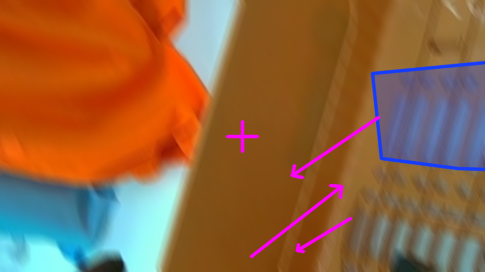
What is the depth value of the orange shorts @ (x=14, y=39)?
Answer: Around 41.8 centimetres.
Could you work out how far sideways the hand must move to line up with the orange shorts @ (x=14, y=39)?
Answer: 21.5 centimetres to the left.
